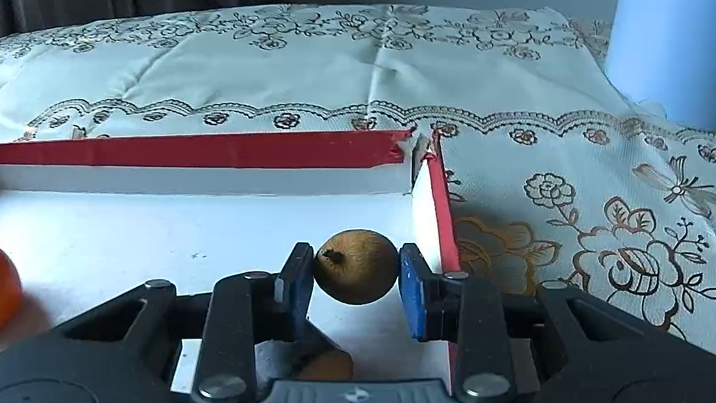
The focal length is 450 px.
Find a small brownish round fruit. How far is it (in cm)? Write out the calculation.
Pixel: (357, 266)
Edge pixels: (356, 230), (356, 304)
Apparent size = 304 - 230 = 74 px
Actual size ≈ 2.2 cm
Depth = focal length * actual size / apparent size = 450 * 2.2 / 74 = 13.4 cm
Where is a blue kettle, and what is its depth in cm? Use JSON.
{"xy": [694, 49], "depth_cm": 25.8}
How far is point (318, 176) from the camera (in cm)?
22.1
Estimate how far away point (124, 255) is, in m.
0.19
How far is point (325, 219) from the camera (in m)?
0.21
